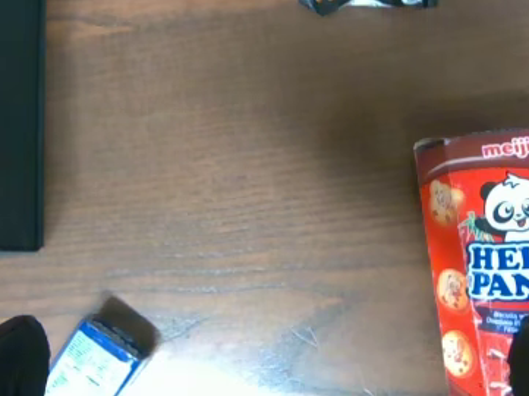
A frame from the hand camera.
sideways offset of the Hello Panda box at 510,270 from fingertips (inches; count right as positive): 4
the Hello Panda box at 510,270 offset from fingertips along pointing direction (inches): 4
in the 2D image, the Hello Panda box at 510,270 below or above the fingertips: above
